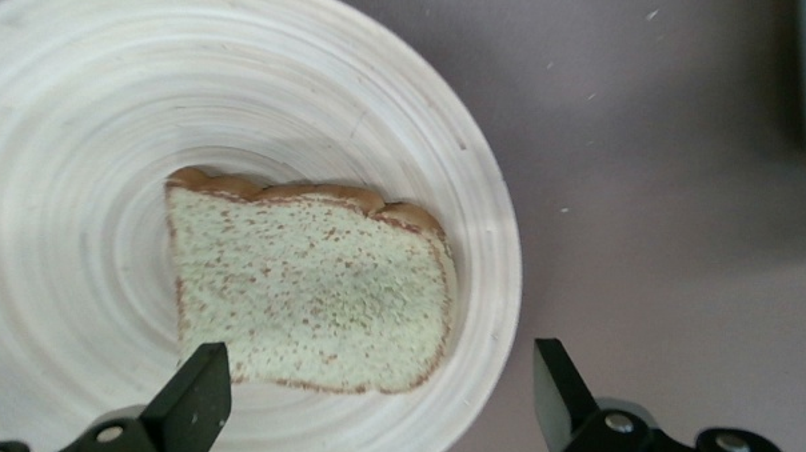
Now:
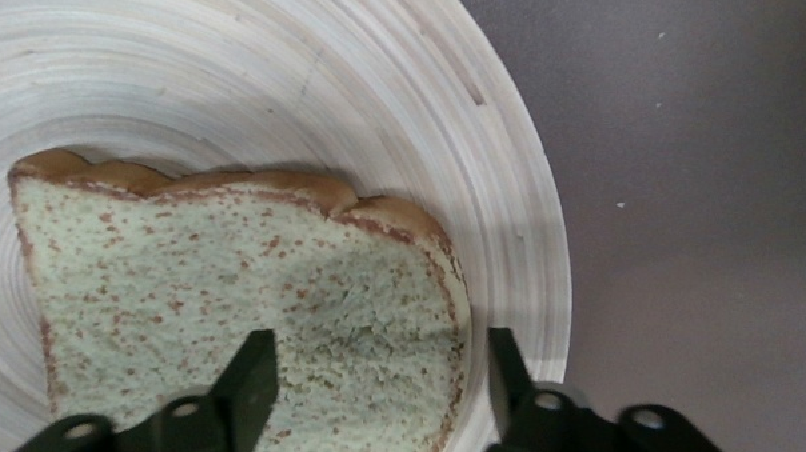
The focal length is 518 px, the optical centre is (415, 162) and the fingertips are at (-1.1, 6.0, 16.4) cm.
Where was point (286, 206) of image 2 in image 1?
[340, 208]
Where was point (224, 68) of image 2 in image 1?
[301, 119]
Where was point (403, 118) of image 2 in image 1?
[416, 154]
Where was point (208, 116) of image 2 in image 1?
[288, 148]
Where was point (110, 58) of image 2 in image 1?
[228, 111]
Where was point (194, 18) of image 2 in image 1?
[284, 89]
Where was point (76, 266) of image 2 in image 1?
[202, 243]
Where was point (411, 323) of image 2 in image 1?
[418, 285]
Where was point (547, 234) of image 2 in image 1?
[506, 230]
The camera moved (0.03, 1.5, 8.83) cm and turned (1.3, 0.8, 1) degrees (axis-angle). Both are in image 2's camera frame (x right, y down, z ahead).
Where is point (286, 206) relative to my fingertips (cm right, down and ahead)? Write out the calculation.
In image 1: (340, 208)
Lens distortion: small
Without the rotation = (340, 208) rotated by (-1.3, -0.8, -1) degrees = (333, 221)
Disparity in x = 333 - 286 = 47 px
Pixels from centre = 333 - 415 = -82 px
Depth = (focal length * move right - pixels from centre * move ahead) / disparity = (518 * 0.03 - (-82) * 8.83) / 47 = (15.54 - (-724.06)) / 47 = 739.6 / 47 = 15.7 cm
Right of the camera = (x - centre x) * depth / focal length = (286 - 415) * 15.7 / 518 = -3.9 cm
Down from the camera = (y - centre y) * depth / focal length = (206 - 162) * 15.7 / 518 = 1.3 cm
From the fingertips = (right, down, depth) - fingertips = (-3.9, 1.3, 15.7) - (-1.1, 6.0, 16.4) = (-2.8, -4.7, -0.7) cm
If I closed now, would that point be between the fingertips? no
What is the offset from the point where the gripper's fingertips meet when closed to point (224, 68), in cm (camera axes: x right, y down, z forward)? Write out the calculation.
In image 1: (301, 119)
Lens distortion: small
Without the rotation = (301, 119) rotated by (-1.3, -0.8, -1) degrees = (293, 133)
Disparity in x = 293 - 224 = 69 px
Pixels from centre = 293 - 415 = -122 px
Depth = (focal length * move right - pixels from centre * move ahead) / disparity = (518 * 0.03 - (-122) * 8.83) / 69 = (15.54 - (-1077.26)) / 69 = 1092.8 / 69 = 15.8 cm
Right of the camera = (x - centre x) * depth / focal length = (224 - 415) * 15.8 / 518 = -5.8 cm
Down from the camera = (y - centre y) * depth / focal length = (68 - 162) * 15.8 / 518 = -2.9 cm
From the fingertips = (right, down, depth) - fingertips = (-5.8, -2.9, 15.8) - (-1.1, 6.0, 16.4) = (-4.7, -8.9, -0.6) cm
If I closed now, would that point be between the fingertips? no
